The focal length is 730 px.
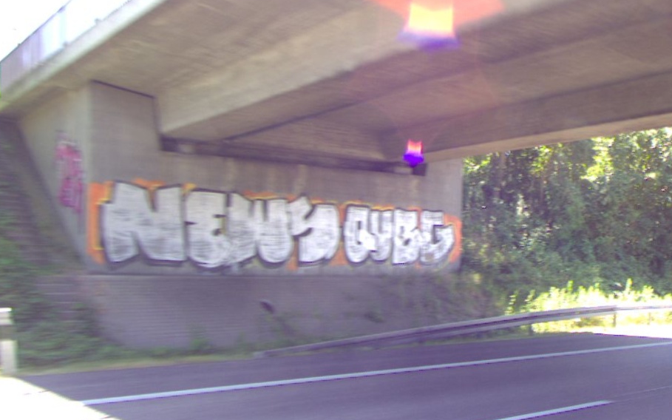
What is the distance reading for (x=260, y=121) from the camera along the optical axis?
61.9 feet

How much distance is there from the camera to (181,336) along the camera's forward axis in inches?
660

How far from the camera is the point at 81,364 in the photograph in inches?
497

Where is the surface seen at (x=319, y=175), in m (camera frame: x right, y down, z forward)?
(-0.47, -1.01, 23.26)

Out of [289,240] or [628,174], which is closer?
[289,240]

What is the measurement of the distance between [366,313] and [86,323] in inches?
303

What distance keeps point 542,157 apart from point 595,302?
12.5 metres

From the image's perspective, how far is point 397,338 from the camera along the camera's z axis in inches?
643

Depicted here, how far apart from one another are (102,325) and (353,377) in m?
7.50

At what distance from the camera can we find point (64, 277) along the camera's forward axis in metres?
17.3

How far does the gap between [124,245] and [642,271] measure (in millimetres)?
21106

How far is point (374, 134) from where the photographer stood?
24824 millimetres

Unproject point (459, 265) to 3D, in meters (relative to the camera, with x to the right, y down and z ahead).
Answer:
(4.57, 1.97, 26.68)

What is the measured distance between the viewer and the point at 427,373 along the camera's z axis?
426 inches

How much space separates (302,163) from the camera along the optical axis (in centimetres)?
2293

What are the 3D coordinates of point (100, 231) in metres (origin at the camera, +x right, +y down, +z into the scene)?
(-5.96, 0.57, 19.24)

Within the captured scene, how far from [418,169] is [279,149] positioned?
5327mm

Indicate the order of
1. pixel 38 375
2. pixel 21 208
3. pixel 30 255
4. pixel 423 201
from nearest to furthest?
pixel 38 375, pixel 30 255, pixel 21 208, pixel 423 201

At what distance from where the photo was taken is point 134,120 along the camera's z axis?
1996 cm

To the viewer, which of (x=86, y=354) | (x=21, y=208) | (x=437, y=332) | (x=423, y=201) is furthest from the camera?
(x=423, y=201)

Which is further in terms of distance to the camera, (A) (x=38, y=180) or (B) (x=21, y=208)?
(A) (x=38, y=180)

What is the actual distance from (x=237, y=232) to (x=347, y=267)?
4.08 meters

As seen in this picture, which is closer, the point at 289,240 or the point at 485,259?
the point at 289,240
